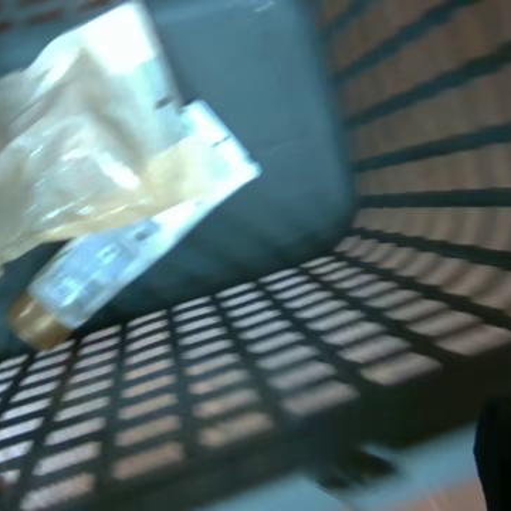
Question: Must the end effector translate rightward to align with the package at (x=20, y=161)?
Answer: No.

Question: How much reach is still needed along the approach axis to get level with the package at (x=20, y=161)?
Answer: 24.7 centimetres.

